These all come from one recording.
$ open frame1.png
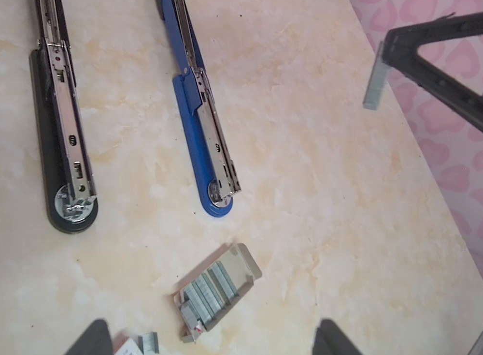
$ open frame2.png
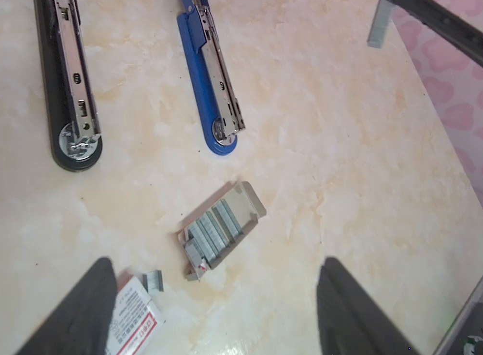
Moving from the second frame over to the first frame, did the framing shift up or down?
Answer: up
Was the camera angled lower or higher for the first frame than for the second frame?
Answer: higher
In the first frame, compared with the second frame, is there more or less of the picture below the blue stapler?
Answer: less
